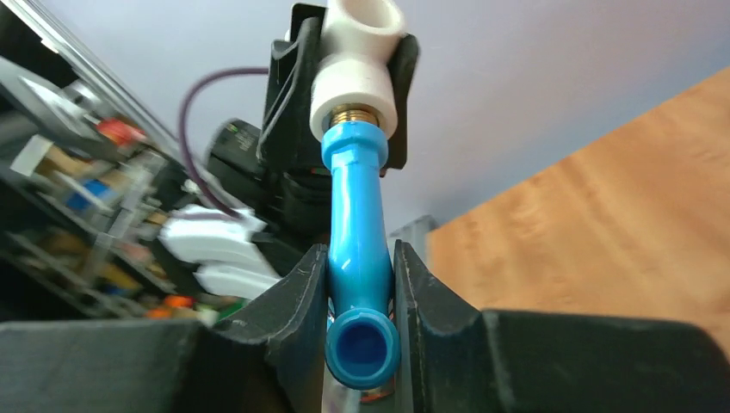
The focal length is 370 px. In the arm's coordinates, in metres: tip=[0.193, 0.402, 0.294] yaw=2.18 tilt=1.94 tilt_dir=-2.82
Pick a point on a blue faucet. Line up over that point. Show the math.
Blue faucet: at (354, 202)
Spot straight below the gripper: below the image
Error right in the image ≈ 0.017 m
Error up in the image ≈ -0.007 m (as if seen from straight overhead; perspective puts the point's pixel above the landing spot)
Image right, in the arm's axes = (cos(yaw), sin(yaw)) = (cos(2.18), sin(2.18)) = (-0.572, 0.820)
Image up, in the arm's axes = (-sin(yaw), cos(yaw)) = (-0.820, -0.572)
Move = error right * image right + error up * image up = 0.017 * (-0.572, 0.820) + (-0.007) * (-0.820, -0.572) = (-0.004, 0.018) m
New position = tip + move = (0.193, 0.402) + (-0.004, 0.018) = (0.189, 0.420) m
Distance to move = sqrt((-0.004)^2 + 0.018^2) = 0.018 m
Lined up before the move (within 0.02 m)? 0.018 < 0.02, so yes
